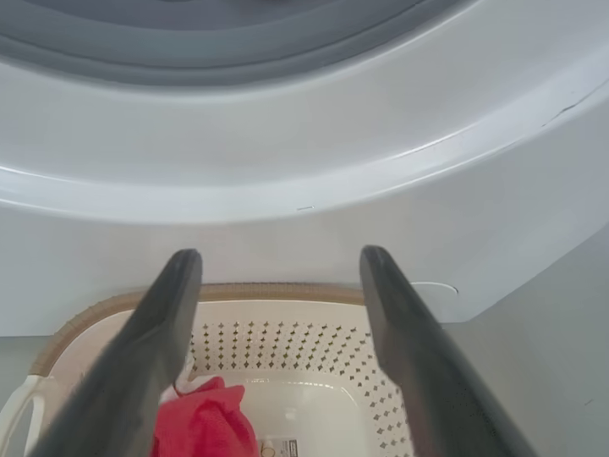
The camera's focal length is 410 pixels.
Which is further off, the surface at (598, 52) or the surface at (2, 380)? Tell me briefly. The surface at (2, 380) is the more distant one.
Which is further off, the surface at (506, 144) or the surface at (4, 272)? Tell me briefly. The surface at (4, 272) is the more distant one.
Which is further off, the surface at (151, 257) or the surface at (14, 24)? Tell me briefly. The surface at (151, 257) is the more distant one.
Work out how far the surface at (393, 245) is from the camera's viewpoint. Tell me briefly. 29.1 centimeters from the camera.
